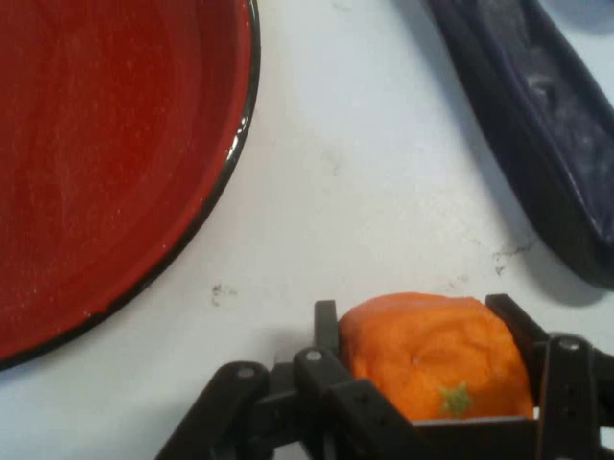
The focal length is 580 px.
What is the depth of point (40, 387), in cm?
22.3
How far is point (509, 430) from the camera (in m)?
0.110
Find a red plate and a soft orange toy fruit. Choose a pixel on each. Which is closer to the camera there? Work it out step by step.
Red plate: pixel (129, 95), depth ≈ 24.2 cm
Soft orange toy fruit: pixel (437, 354), depth ≈ 14.6 cm
Comparison: 14.6 < 24.2
Closer to the camera: soft orange toy fruit
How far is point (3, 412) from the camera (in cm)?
22.1
